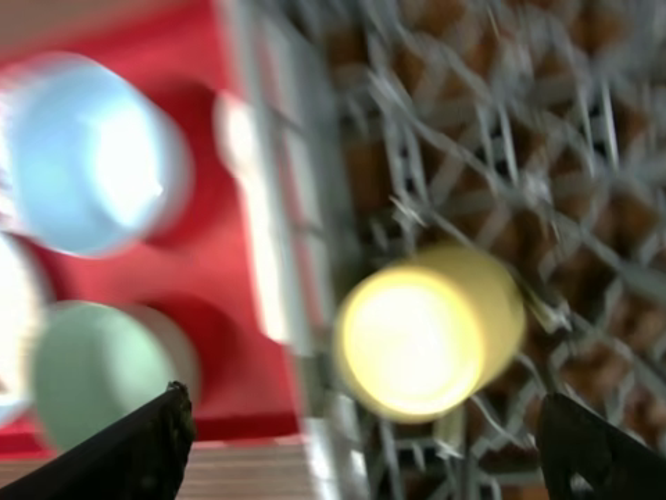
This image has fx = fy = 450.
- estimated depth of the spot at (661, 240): 21.7 centimeters
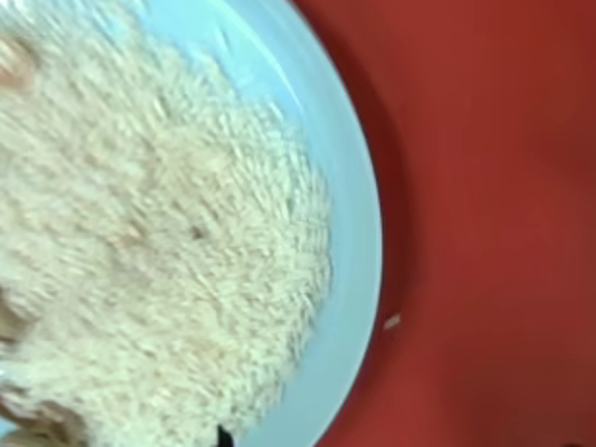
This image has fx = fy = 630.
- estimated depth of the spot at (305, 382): 17.8 centimeters
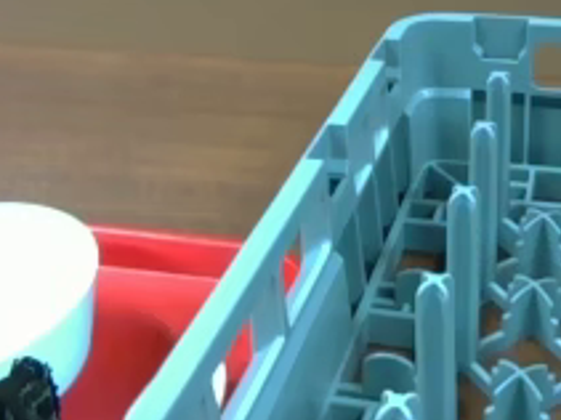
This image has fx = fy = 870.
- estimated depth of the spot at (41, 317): 40.5 centimeters
